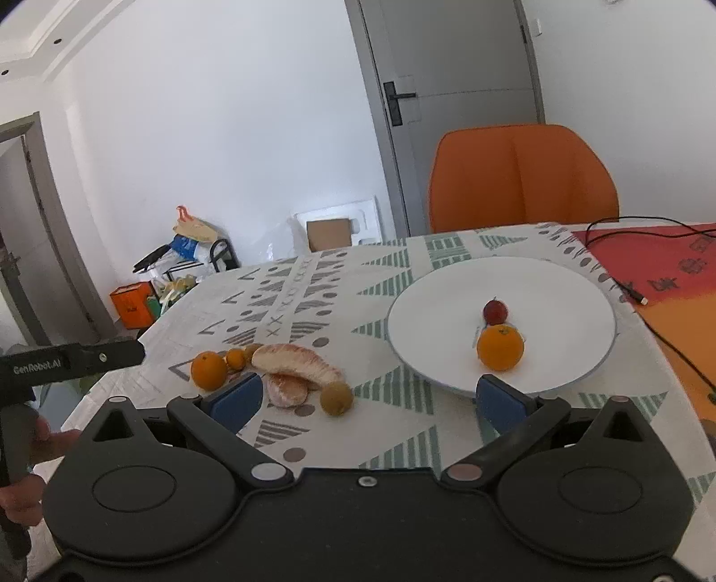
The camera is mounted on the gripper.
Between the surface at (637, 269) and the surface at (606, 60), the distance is 920 mm.
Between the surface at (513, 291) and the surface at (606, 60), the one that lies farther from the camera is the surface at (606, 60).
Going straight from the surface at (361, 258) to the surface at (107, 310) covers 2640 mm.
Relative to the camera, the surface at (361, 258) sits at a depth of 515 mm.
